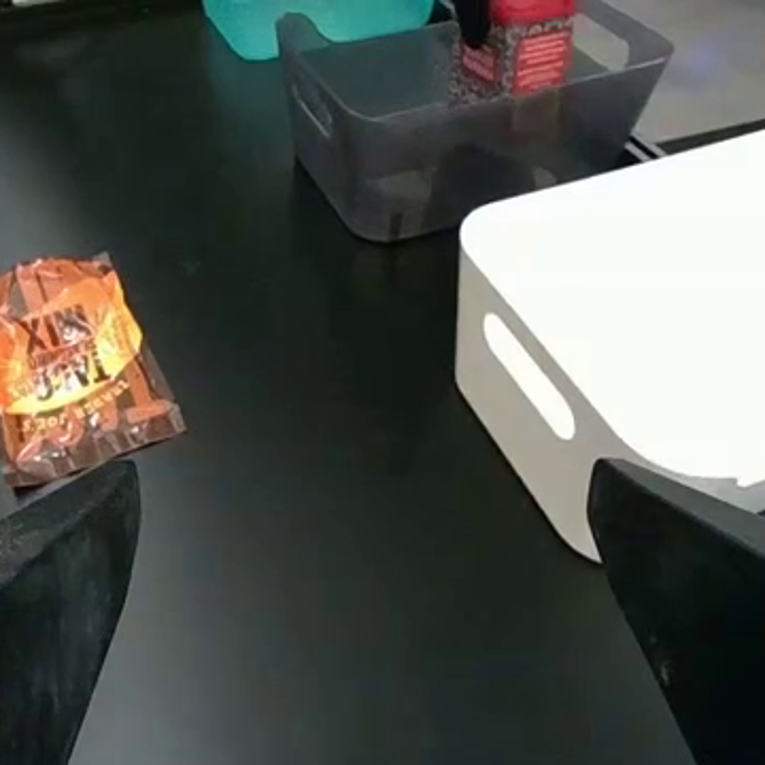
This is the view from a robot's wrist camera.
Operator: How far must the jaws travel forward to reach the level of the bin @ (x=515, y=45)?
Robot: 12.5 inches
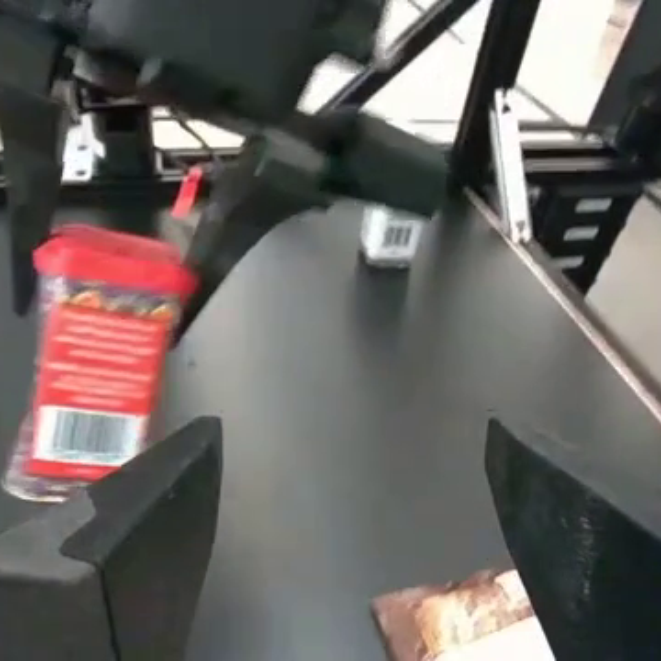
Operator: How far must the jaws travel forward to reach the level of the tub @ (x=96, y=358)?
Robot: 2.5 inches
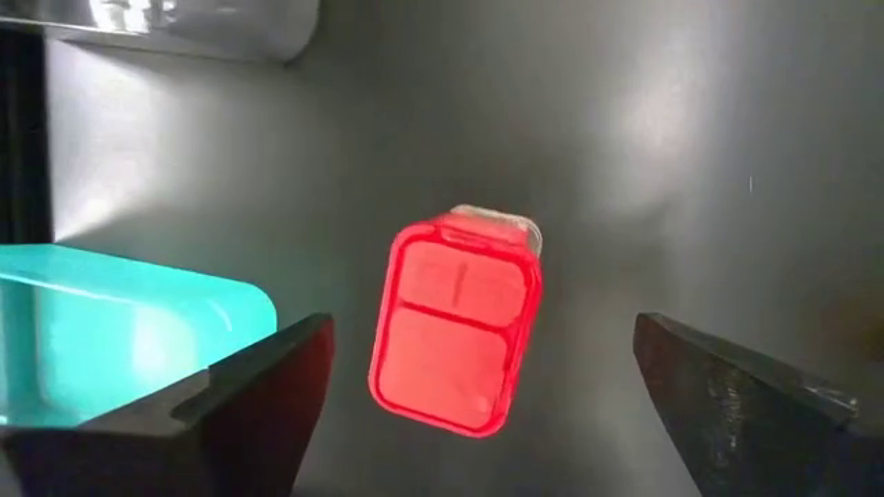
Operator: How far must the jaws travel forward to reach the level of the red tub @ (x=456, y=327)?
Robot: 1.0 inches
